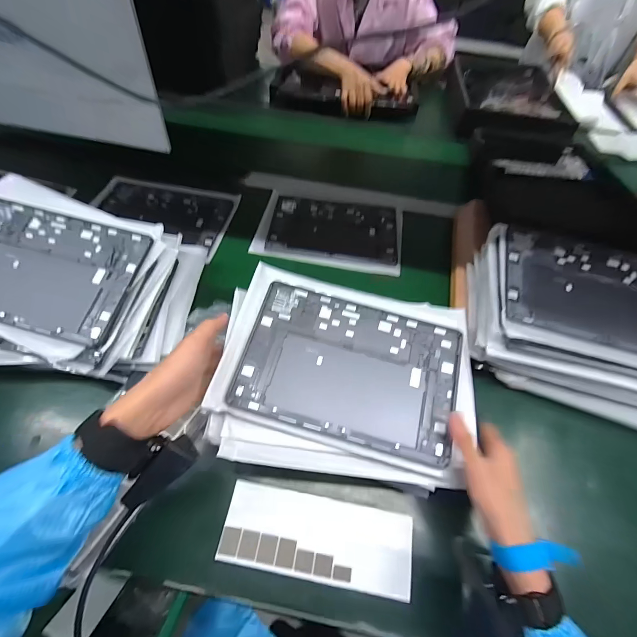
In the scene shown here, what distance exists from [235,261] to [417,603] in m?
0.543

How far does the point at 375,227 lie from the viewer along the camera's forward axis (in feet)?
2.234

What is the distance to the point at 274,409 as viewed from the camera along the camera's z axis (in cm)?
36.8

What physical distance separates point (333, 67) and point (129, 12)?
525 millimetres

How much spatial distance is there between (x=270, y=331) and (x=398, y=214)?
445 millimetres

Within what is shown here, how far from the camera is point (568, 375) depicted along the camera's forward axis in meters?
0.447

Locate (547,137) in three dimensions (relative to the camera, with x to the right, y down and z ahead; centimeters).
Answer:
(59.1, -46.9, 84.6)

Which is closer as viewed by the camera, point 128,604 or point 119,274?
point 119,274

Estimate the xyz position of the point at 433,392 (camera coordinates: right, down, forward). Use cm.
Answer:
(13.6, 8.8, 38.8)

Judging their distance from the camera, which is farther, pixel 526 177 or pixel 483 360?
pixel 526 177

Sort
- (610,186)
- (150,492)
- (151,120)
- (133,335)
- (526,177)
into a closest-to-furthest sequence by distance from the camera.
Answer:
(150,492) < (133,335) < (151,120) < (610,186) < (526,177)

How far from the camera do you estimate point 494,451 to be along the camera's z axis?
351 mm

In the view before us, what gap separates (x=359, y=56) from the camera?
1091mm

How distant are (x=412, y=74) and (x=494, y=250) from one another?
858mm

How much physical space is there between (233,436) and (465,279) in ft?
1.466

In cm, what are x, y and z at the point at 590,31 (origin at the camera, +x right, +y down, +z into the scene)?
(88.2, -93.3, 106.2)

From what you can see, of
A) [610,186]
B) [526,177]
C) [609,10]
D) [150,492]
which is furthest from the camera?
[609,10]

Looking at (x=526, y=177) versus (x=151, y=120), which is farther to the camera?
(x=526, y=177)

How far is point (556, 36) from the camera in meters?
1.017

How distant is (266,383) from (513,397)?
1.165 ft

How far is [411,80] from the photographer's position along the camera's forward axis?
1023 mm

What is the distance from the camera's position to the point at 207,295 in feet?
1.729

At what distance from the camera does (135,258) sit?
44.7 centimetres
